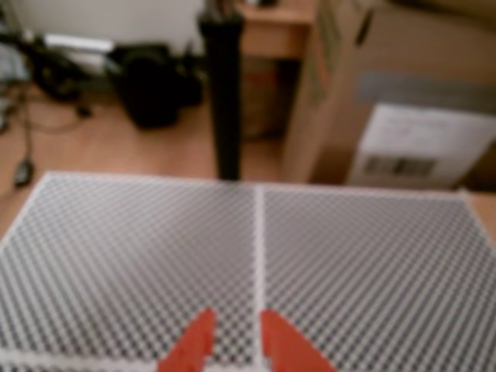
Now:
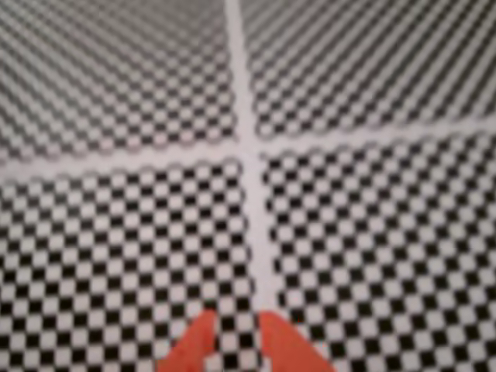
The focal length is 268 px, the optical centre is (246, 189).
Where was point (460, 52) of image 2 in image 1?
[377, 313]
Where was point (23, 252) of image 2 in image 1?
out of view
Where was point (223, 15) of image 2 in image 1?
[248, 272]
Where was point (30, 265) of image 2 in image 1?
out of view
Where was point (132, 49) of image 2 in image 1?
[198, 289]
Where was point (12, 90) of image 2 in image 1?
[128, 305]
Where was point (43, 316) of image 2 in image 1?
out of view
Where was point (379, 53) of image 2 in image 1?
[331, 309]
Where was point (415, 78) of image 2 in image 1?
[349, 329]
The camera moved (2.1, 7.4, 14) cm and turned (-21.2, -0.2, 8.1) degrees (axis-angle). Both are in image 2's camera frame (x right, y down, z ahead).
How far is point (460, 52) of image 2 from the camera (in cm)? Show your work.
In image 1: (377, 313)
Lens distortion: small
Without the rotation = (377, 313) rotated by (21.2, 0.2, -8.1) degrees = (376, 189)
Parallax in y = 189 − 52 = 137 px
Pixels from centre = 189 − 189 = 0 px
Depth = (focal length × move down − pixels from centre × move ahead) ÷ parallax = (268 × 7.4 − 0 × 14) ÷ 137 = (1983.2 − 0) ÷ 137 = 1983.2 ÷ 137 = 14.5 cm
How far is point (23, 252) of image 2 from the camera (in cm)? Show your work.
In image 1: out of view, so can't triangulate
Estimated depth ≈ 11.5 cm
